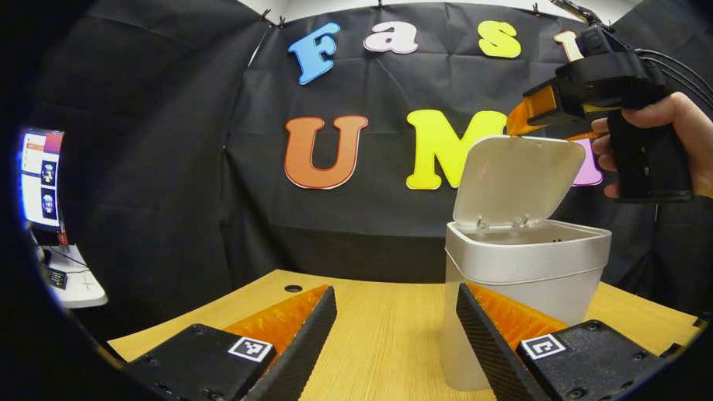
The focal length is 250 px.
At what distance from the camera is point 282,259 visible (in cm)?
83.6

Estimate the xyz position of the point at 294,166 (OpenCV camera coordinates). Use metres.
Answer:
(-0.213, -0.127, 0.824)

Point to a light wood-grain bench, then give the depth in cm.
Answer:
[387, 358], 34.9 cm

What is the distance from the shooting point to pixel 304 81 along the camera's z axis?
33.17 inches

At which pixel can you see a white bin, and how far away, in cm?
(527, 273), 17.5 cm

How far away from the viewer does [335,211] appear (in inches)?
30.78

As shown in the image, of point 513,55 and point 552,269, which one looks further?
point 513,55

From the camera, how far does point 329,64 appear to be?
82.5cm

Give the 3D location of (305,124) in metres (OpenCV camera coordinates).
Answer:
(-0.187, -0.297, 0.827)

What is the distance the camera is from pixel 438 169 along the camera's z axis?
732 mm

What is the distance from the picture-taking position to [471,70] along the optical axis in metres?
0.717

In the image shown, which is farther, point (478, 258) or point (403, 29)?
point (403, 29)

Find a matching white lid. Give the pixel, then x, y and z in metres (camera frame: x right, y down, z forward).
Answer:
[516, 179], at (0.225, -0.031, 0.298)

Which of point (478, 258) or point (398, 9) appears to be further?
point (398, 9)

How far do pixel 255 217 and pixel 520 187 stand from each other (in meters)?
0.815

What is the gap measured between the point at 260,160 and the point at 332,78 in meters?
0.428

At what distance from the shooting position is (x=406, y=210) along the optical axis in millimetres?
736

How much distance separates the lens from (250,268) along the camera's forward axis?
852 mm

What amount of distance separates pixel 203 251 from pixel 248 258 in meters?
0.176

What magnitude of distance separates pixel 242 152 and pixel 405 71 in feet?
2.216
